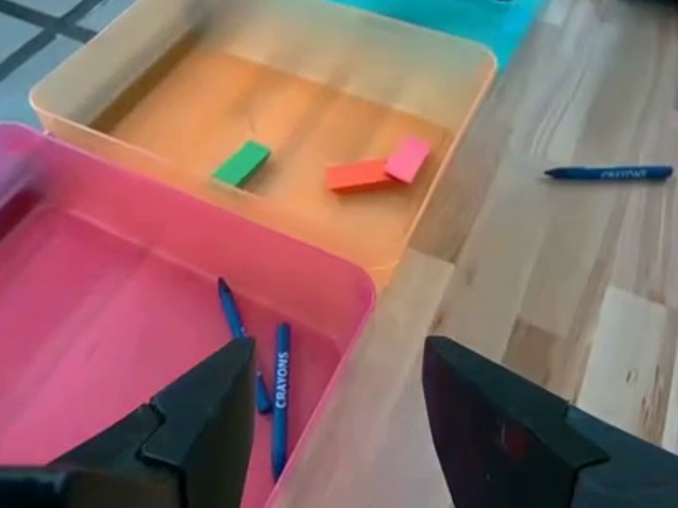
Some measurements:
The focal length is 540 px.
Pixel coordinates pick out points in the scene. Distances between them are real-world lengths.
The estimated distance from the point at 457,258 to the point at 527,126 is 13.8 cm.
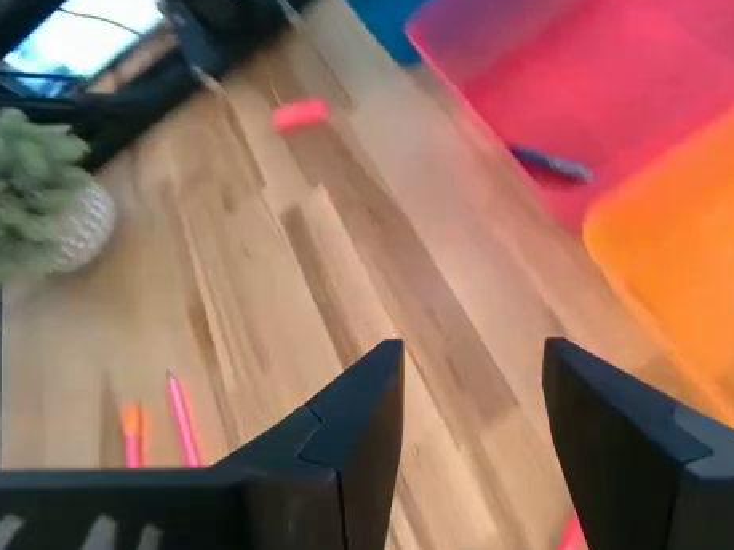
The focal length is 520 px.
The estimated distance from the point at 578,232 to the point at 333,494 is 28.1 cm.
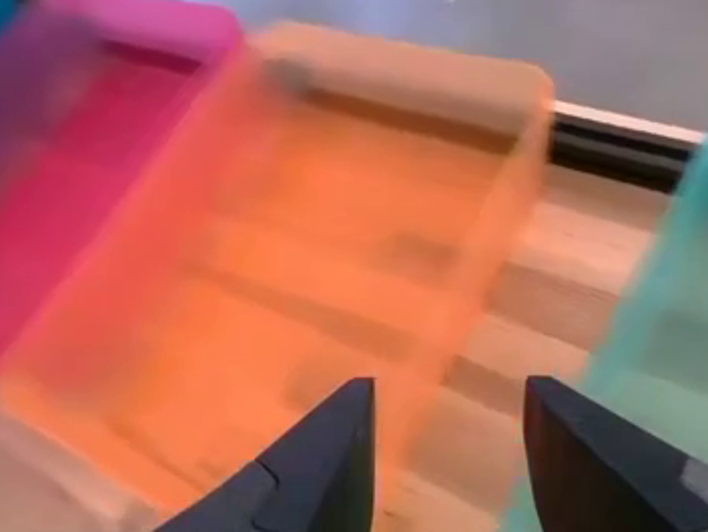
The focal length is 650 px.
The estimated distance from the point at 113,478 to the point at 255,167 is 20.2 cm.
